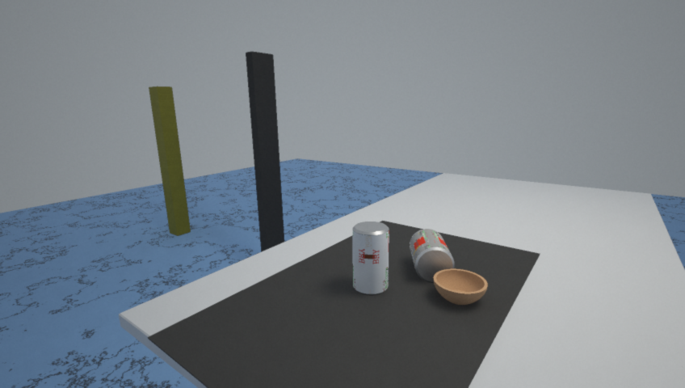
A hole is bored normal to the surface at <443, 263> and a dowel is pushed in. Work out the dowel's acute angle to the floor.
0°
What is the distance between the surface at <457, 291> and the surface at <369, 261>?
15.3 centimetres
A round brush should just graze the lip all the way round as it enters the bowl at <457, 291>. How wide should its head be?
8.0 centimetres
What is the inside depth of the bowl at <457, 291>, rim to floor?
3.1 centimetres
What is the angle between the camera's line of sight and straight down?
76°
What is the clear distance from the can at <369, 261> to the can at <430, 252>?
5.5 centimetres
